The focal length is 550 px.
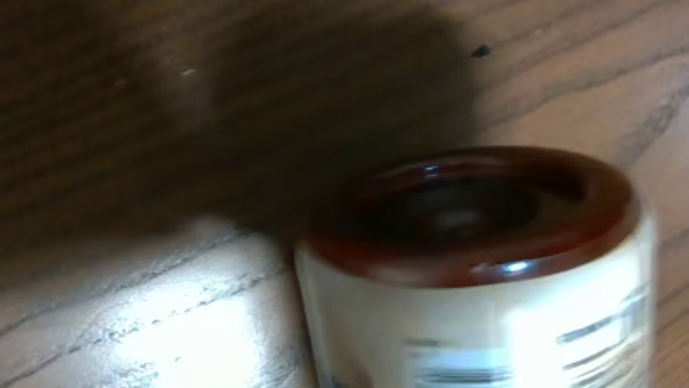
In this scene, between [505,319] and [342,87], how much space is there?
6.6 cm

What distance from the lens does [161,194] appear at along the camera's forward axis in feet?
0.391

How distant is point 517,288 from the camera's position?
0.089 meters

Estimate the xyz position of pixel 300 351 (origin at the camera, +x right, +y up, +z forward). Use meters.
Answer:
(-0.012, -0.041, 0.141)

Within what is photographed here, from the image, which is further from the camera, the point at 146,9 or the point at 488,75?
the point at 488,75

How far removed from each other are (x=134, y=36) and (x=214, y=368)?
0.257 feet

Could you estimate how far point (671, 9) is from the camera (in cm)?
16.2

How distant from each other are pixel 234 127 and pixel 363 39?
36 mm

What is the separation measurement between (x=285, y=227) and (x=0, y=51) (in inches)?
2.66

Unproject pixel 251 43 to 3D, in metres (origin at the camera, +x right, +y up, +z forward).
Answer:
(-0.020, 0.032, 0.119)

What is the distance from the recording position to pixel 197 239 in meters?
0.124

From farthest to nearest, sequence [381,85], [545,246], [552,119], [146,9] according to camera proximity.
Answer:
[552,119] > [381,85] > [146,9] > [545,246]

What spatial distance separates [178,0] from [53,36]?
25mm

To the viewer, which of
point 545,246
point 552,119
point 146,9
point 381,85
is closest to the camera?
point 545,246

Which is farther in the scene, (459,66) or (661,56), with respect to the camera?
(661,56)

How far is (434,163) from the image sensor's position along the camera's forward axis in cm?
13.3

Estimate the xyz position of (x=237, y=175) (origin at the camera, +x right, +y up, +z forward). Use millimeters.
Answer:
(-24, 4, 125)

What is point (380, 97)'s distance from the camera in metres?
0.134

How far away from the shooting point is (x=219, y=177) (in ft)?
0.404

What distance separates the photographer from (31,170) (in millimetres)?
108

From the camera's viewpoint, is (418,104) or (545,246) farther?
(418,104)

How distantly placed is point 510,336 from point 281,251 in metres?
0.061

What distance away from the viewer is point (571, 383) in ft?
0.305
